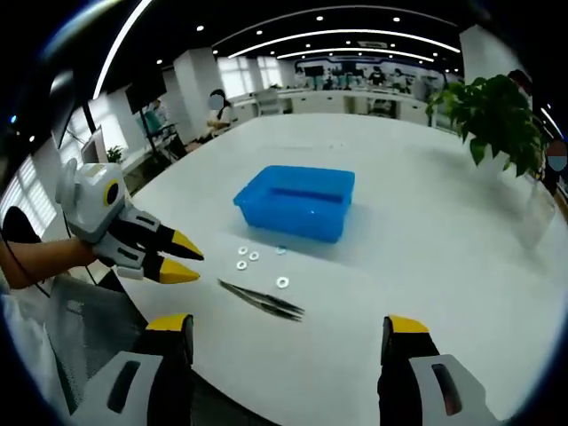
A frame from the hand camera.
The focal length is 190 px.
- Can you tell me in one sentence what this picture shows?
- A wide-angle view of a white table in an office, with a blue plastic bin, some small silver rings, a pair of tweezers and yellow-tipped grippers around it.
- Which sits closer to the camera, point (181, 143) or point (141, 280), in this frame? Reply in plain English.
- Out of point (181, 143) and point (141, 280), closest to the camera is point (141, 280).
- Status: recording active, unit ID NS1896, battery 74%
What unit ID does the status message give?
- The unit ID is NS1896.
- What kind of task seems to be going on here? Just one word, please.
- Sorting
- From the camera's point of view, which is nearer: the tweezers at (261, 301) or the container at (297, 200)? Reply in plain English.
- Looking at the tweezers at (261, 301) and the container at (297, 200), the camera sits closer to the tweezers.
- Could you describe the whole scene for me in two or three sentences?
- A long white table holds a blue bin, a few small metal rings and a pair of metal tweezers, with a leafy green plant on the right. A person's arm reaches in from the left with a yellow-tipped gripper, and two more yellow-tipped fingers show at the bottom edge. Behind the table is a large office with desks, people and bright curved-looking ceiling lights.
